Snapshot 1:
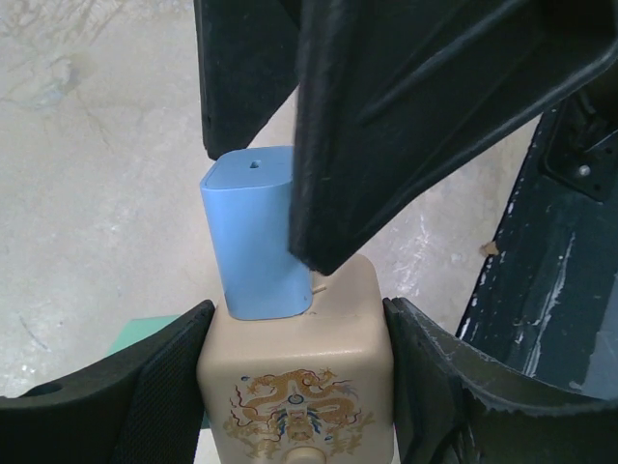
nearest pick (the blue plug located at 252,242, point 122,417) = point 122,417
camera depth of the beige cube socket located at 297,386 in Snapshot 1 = 113 mm
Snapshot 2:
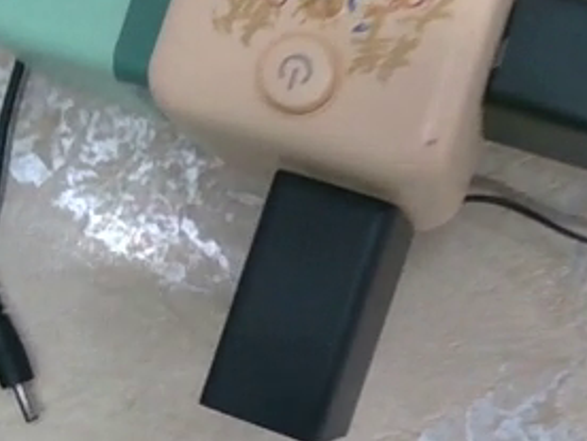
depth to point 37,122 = 235 mm
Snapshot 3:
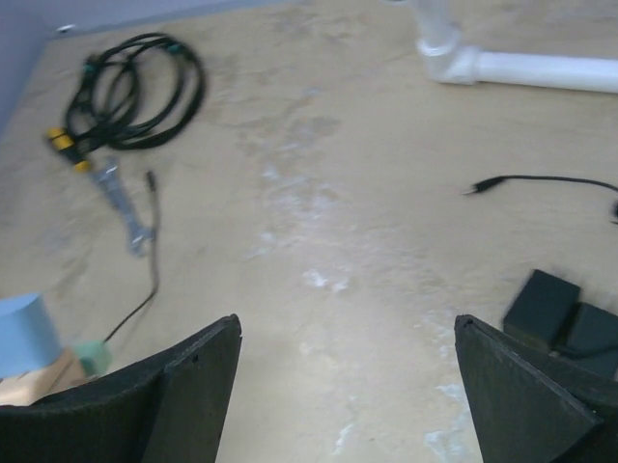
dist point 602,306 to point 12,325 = 387 mm
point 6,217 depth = 637 mm
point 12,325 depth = 269 mm
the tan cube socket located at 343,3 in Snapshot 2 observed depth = 161 mm
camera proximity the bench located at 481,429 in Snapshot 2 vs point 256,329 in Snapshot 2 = point 256,329 in Snapshot 2
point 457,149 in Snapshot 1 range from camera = 87 mm
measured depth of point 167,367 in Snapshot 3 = 92 mm
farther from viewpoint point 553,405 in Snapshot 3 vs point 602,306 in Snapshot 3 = point 602,306 in Snapshot 3
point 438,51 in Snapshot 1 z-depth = 78 mm
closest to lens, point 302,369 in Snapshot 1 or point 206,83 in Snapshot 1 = point 302,369 in Snapshot 1
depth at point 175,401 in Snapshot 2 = 236 mm
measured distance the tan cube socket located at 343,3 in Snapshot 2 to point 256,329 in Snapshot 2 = 61 mm
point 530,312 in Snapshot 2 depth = 239 mm
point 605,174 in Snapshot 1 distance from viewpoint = 365 mm
